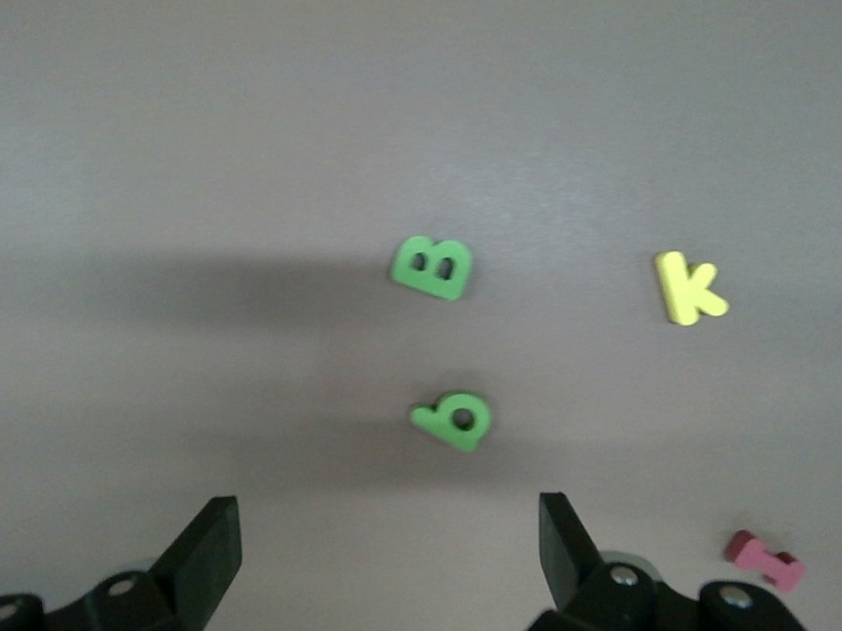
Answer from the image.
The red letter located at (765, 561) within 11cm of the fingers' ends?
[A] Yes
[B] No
[B] No
